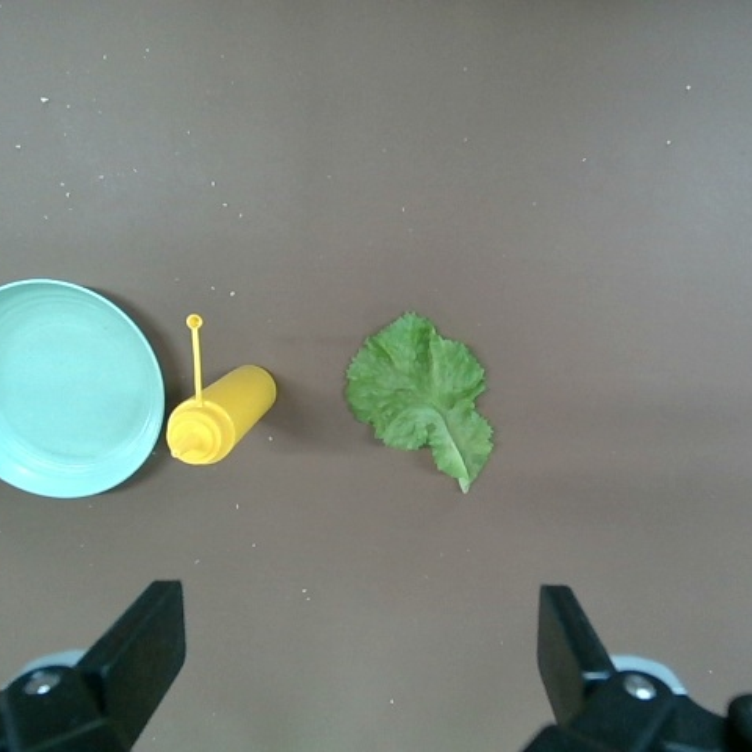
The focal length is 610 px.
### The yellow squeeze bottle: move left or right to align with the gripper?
right

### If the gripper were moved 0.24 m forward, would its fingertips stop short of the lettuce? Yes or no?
yes

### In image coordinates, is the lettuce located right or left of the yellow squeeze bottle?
right

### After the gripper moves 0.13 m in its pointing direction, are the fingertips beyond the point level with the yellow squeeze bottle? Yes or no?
no

